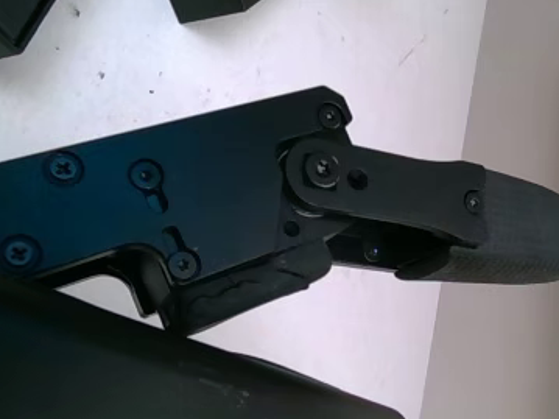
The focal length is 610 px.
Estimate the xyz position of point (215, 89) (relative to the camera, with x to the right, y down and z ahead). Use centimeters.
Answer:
(-3.3, -6.5, 34.6)

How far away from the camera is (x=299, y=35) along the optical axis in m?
0.425

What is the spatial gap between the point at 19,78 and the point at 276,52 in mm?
190

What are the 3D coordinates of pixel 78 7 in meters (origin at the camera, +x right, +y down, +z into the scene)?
(-0.080, -0.081, 0.267)

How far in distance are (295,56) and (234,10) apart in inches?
4.92

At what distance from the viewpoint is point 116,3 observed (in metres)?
0.285

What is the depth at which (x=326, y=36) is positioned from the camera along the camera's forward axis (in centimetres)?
46.1

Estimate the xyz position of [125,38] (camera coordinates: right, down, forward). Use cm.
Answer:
(-6.7, -7.5, 28.9)

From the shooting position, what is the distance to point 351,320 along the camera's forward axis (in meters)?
0.487

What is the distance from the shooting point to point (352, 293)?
49.2 cm

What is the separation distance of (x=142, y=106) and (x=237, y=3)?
0.214ft

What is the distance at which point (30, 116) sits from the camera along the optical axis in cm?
24.7

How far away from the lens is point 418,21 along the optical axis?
64.5cm

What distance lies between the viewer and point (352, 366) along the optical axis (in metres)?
0.488

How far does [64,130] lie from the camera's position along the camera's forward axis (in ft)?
0.855
